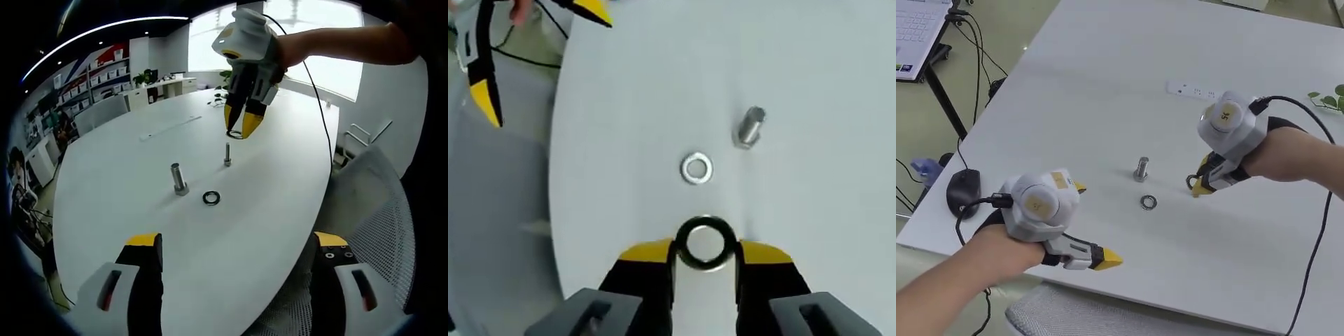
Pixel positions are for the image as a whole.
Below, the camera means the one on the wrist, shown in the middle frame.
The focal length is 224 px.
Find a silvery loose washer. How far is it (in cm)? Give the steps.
Pixel: (686, 164)
Edge pixels: (697, 152), (697, 185)
Size in pixels = 185 − 152 = 33 px
Actual size ≈ 3.7 cm
Depth = focal length × actual size ÷ size in pixels = 224 × 3.7 ÷ 33 = 25.1 cm
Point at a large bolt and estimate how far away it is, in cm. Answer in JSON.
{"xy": [749, 127], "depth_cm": 21.2}
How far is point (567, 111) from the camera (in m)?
0.27
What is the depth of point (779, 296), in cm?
6.1
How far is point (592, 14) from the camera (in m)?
0.17
